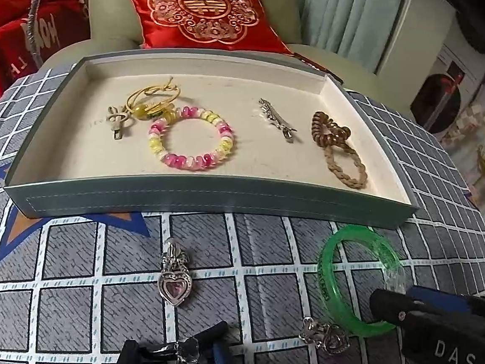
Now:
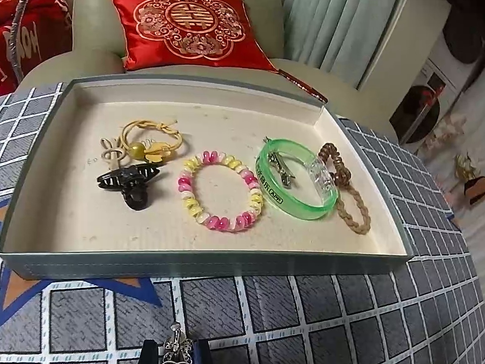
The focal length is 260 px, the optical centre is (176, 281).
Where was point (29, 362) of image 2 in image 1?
[22, 288]
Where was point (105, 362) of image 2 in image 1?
[91, 287]
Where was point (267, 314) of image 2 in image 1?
[257, 249]
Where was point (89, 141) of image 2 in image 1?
[98, 107]
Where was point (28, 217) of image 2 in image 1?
[36, 165]
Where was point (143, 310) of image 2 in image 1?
[131, 239]
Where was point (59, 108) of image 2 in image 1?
[69, 80]
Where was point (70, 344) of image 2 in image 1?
[61, 270]
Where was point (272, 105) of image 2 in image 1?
[275, 74]
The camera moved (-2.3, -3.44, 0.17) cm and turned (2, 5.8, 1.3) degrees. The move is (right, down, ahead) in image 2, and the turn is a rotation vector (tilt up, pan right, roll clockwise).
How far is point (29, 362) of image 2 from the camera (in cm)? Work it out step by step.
In image 1: (22, 288)
Lens distortion: too large to triangulate
Depth by eye: about 12.6 cm
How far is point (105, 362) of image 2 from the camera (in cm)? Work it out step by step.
In image 1: (91, 287)
Lens distortion: too large to triangulate
Depth by eye: about 13.2 cm
